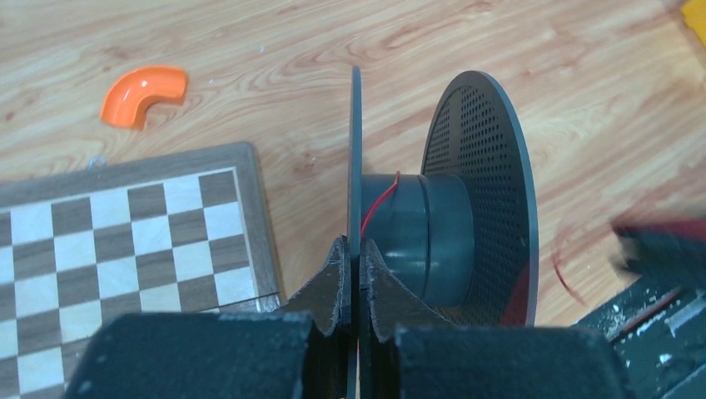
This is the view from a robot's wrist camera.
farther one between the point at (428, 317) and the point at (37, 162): The point at (37, 162).
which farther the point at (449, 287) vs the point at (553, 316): The point at (553, 316).
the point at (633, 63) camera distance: 17 inches.
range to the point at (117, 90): 13 inches.
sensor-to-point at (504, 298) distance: 5 inches.
